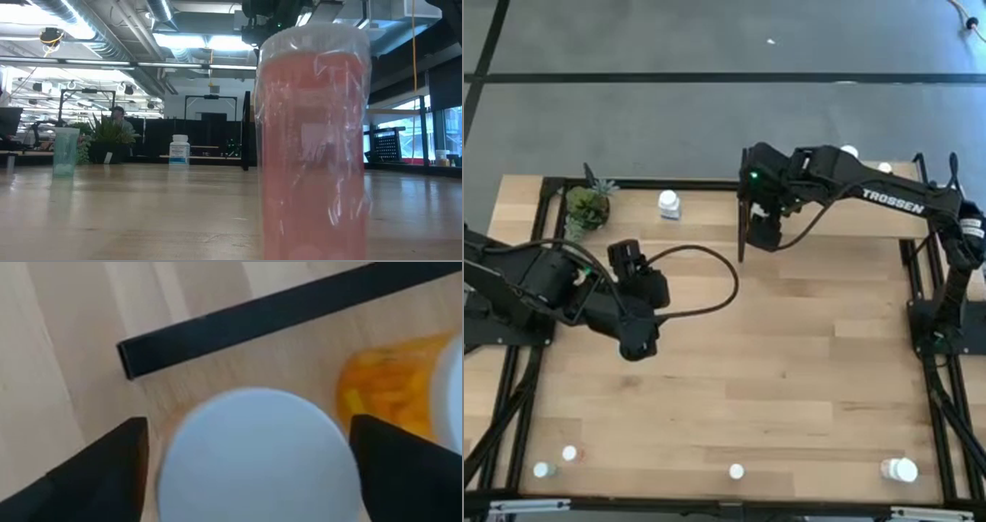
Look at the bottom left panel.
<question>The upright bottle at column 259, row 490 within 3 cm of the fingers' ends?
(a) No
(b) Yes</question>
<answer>b</answer>
